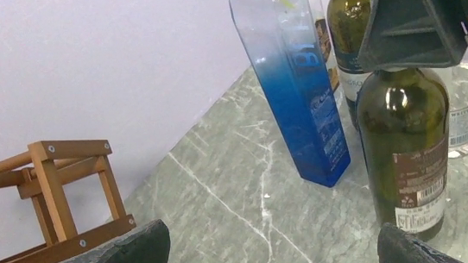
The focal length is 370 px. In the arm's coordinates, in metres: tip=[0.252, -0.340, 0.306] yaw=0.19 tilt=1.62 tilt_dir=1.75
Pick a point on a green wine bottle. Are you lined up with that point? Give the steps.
Green wine bottle: pixel (403, 97)
Where the gripper would land, going straight down: below the picture
Gap right in the picture ~ 0.076 m
Gap up in the picture ~ 0.153 m
Picture right, in the arm's axes = (cos(yaw), sin(yaw)) = (cos(0.19), sin(0.19)) = (0.982, 0.189)
Picture up, in the arm's axes = (-sin(yaw), cos(yaw)) = (-0.189, 0.982)
Move = gap right * picture right + gap up * picture up = 0.076 * (0.982, 0.189) + 0.153 * (-0.189, 0.982) = (0.046, 0.165) m
New position = tip + move = (0.252, -0.340) + (0.046, 0.165) = (0.298, -0.175) m
Distance to move = sqrt(0.046**2 + 0.165**2) = 0.171 m
Lined up (within 0.02 m)? 0.171 >= 0.02, so no
